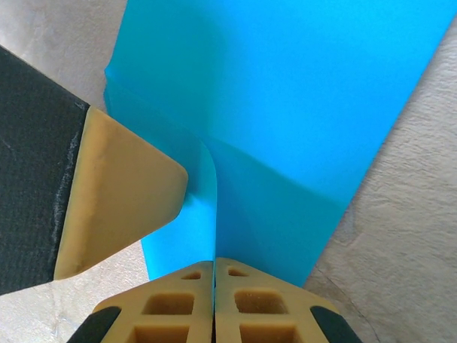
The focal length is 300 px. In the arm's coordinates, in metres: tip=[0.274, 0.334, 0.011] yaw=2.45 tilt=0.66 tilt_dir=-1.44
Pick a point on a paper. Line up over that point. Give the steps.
Paper: pixel (291, 99)
Going straight down, the gripper lands at: (218, 271)
Error right in the image ≈ 0.024 m
Error up in the image ≈ 0.052 m
Image right, in the arm's axes = (cos(yaw), sin(yaw)) = (cos(2.45), sin(2.45)) = (-0.770, 0.638)
Image up, in the arm's axes = (-sin(yaw), cos(yaw)) = (-0.638, -0.770)
Move = error right * image right + error up * image up = 0.024 * (-0.770, 0.638) + 0.052 * (-0.638, -0.770) = (-0.052, -0.025) m
New position = tip + move = (0.274, 0.334) + (-0.052, -0.025) = (0.222, 0.309) m
Distance to move = sqrt((-0.052)^2 + (-0.025)^2) = 0.058 m
Lined up before the move (within 0.02 m)? 0.058 >= 0.02, so no
